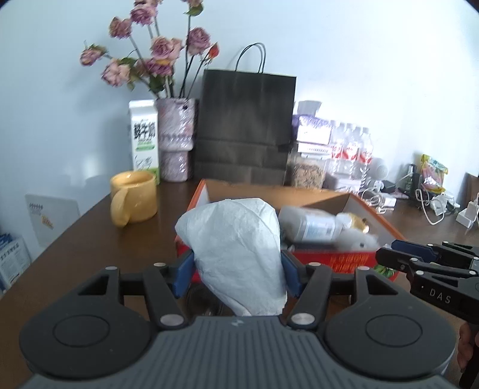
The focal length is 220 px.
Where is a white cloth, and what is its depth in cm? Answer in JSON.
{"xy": [233, 237], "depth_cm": 13.5}
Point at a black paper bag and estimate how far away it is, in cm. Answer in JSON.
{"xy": [245, 115], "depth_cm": 57.0}
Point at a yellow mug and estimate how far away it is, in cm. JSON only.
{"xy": [133, 189], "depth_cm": 37.6}
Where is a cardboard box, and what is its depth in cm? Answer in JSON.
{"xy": [210, 191], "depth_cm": 45.0}
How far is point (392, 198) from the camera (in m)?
0.599
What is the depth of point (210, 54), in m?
0.406
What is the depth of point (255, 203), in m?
0.151
